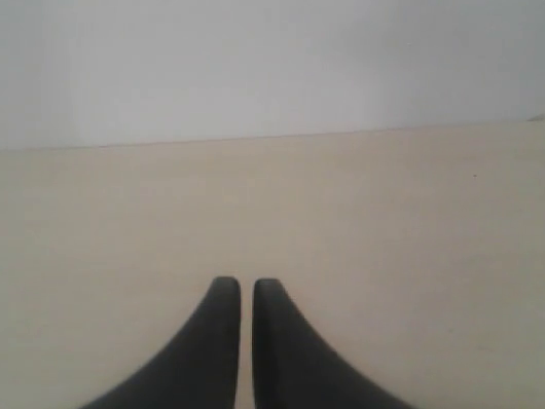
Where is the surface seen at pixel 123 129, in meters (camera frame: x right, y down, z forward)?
(-0.191, -0.096, 0.644)

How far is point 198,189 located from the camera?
1.849 ft

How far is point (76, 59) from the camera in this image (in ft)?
1.930

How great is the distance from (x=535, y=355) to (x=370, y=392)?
336 mm

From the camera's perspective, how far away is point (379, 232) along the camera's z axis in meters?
0.476

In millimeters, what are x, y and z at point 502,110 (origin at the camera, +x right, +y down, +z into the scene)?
(294, -121, 665)

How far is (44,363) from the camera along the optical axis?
0.362m

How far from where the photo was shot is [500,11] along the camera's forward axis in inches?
23.27

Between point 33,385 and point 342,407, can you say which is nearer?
point 342,407

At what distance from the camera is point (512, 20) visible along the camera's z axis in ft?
1.961

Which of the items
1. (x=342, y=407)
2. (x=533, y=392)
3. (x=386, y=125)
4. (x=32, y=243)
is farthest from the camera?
(x=386, y=125)

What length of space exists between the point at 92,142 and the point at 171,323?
1.155 ft

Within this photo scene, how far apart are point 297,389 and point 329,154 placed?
0.563m

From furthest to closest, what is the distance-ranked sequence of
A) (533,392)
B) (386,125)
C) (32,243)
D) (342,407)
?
(386,125) > (32,243) > (533,392) > (342,407)

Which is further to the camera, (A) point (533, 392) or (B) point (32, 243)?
(B) point (32, 243)

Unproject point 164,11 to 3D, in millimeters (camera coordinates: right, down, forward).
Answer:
(-122, -217, 565)

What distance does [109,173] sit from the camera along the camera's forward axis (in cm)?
61.0

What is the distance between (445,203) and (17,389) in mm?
405

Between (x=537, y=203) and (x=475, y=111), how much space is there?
0.195m

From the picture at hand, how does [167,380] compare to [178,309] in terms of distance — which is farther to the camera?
[178,309]

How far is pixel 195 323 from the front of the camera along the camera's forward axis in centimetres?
9.0

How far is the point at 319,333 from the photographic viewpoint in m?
0.373

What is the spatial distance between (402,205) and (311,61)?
0.213 metres
